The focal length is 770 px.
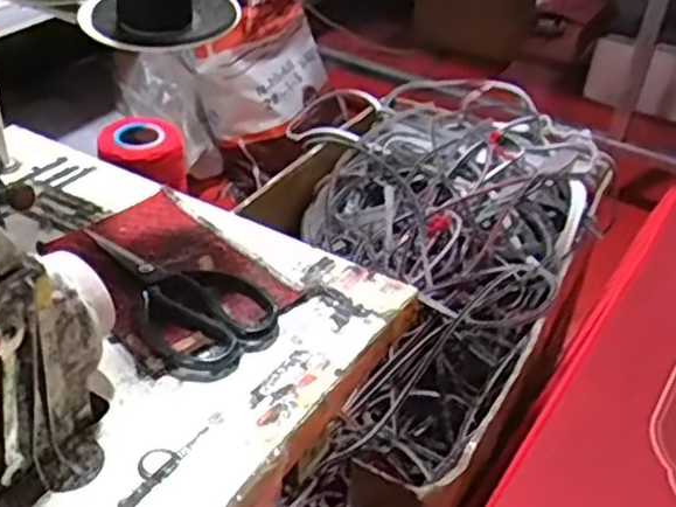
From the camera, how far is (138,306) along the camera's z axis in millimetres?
620

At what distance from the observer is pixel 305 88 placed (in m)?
1.973

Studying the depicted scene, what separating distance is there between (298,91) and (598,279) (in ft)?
2.903

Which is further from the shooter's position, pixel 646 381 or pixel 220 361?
pixel 646 381

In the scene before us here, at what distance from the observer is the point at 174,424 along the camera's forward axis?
0.539m

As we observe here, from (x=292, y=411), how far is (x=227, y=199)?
5.197ft

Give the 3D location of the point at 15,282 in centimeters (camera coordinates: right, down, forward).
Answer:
(-18.2, 1.6, 42.5)

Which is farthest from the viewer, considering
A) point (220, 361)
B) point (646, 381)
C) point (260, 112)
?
point (260, 112)

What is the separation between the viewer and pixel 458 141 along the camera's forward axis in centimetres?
109.2

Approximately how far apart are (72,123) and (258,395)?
5.740 ft

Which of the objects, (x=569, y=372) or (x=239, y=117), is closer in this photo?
(x=569, y=372)

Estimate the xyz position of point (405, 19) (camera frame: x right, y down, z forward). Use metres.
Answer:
(0.226, -0.783, 2.574)

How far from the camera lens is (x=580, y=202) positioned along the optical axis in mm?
1046

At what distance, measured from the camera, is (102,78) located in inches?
79.21

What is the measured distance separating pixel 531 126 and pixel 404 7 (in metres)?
1.458

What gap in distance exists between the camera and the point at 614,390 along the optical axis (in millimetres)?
1591

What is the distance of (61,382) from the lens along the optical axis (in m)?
0.493

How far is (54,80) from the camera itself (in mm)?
2043

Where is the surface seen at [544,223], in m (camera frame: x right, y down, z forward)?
(0.284, -0.041, 1.067)

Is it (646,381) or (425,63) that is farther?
(425,63)

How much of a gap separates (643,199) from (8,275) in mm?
1917

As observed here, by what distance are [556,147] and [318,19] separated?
5.555 ft

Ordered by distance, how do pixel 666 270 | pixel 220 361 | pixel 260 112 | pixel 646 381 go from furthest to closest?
pixel 260 112 → pixel 646 381 → pixel 666 270 → pixel 220 361
